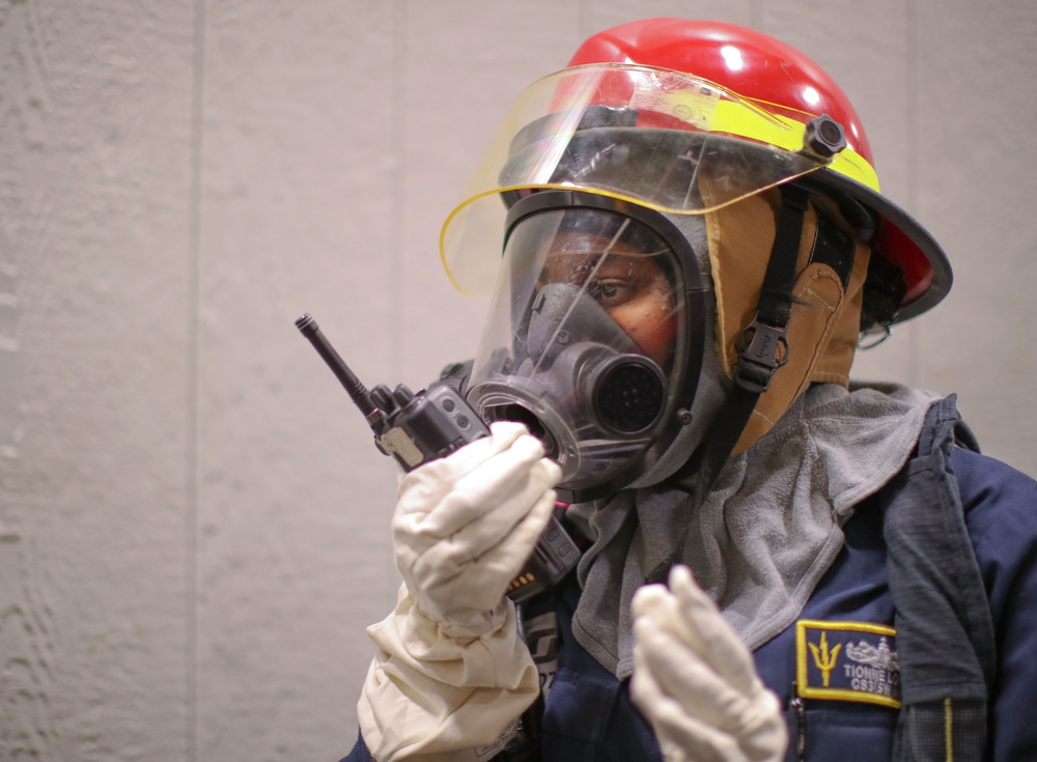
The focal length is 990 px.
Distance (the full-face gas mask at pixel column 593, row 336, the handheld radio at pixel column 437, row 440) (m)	0.126
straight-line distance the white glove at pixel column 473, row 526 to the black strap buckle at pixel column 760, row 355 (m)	0.239
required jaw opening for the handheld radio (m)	0.058
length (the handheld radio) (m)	0.236
